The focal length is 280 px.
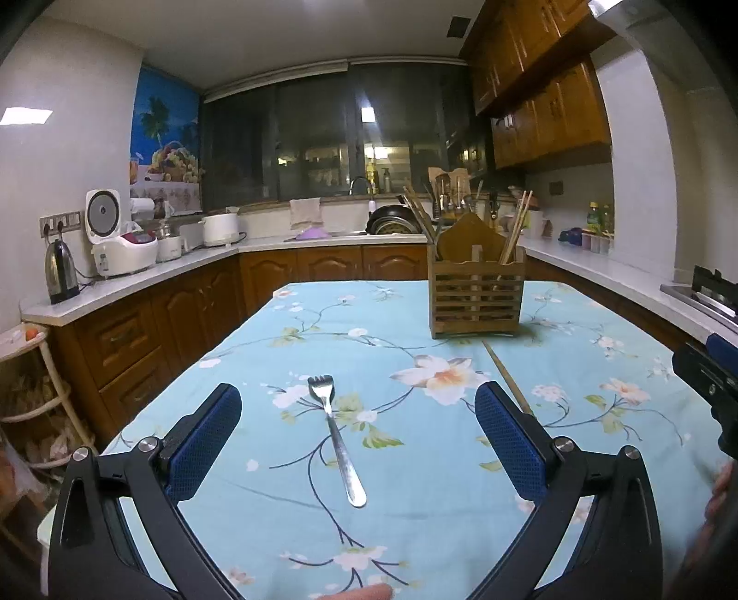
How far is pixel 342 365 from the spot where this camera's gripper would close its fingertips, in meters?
0.229

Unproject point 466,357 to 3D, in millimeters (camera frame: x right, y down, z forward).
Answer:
(145, 71, 347)

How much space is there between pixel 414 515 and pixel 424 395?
5.72 inches

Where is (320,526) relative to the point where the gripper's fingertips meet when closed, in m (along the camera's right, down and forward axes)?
(-0.023, 0.112, 0.013)

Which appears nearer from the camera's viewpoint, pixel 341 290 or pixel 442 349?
pixel 442 349

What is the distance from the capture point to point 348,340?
1.375ft

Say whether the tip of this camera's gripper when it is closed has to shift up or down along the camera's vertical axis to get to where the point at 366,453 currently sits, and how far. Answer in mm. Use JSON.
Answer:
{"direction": "down", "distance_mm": 89}

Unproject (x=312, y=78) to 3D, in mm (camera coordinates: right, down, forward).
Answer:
(-352, -1832, 1775)

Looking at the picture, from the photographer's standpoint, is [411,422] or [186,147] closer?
[411,422]

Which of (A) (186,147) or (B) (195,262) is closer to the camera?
(B) (195,262)

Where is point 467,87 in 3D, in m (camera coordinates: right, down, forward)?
(0.902, -1.721, 1.662)

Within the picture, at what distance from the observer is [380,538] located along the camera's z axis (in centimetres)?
13.4

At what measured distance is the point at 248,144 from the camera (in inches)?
78.25

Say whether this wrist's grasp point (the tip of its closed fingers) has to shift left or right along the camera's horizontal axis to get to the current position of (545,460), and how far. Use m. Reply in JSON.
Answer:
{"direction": "right", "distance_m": 0.052}

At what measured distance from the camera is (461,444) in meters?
0.210

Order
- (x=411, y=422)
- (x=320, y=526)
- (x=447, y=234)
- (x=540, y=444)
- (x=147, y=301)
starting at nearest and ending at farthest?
(x=540, y=444) → (x=320, y=526) → (x=411, y=422) → (x=447, y=234) → (x=147, y=301)

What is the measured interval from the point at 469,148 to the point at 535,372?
2.089 m

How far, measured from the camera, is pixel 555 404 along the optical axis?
23.1cm

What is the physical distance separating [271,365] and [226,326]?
1205 mm

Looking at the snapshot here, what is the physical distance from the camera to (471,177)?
6.140 feet

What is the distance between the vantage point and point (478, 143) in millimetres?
1798

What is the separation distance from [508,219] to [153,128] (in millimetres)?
2560

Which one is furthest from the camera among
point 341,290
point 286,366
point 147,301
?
point 147,301

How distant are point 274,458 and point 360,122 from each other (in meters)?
2.250

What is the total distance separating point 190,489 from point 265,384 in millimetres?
260

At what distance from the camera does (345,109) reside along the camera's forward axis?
1.847m

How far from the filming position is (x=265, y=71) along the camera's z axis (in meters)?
1.707
